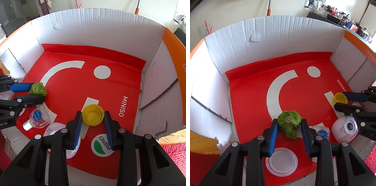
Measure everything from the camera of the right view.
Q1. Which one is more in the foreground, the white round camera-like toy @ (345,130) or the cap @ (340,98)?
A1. the white round camera-like toy

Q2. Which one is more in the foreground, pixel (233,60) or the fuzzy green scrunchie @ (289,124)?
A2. the fuzzy green scrunchie @ (289,124)

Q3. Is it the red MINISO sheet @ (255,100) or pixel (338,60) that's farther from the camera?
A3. pixel (338,60)

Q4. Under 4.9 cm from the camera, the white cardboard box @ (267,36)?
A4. nope

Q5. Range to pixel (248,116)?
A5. approx. 0.129 m

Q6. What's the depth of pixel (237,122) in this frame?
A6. approx. 0.121 m

